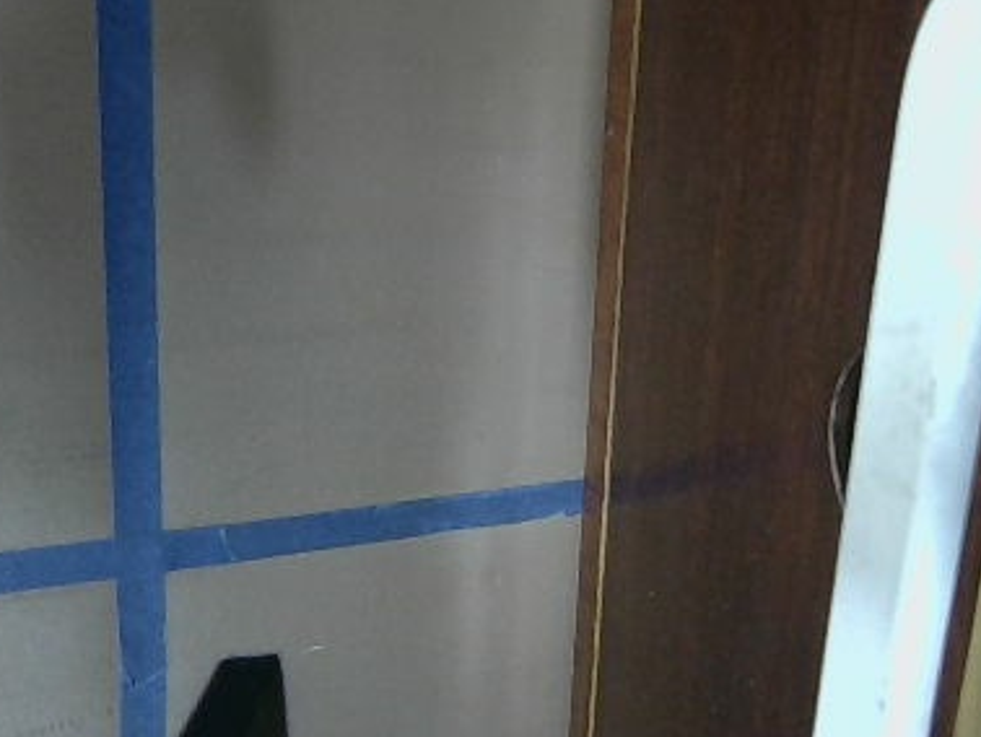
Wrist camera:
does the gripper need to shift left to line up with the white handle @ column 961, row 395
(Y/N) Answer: N
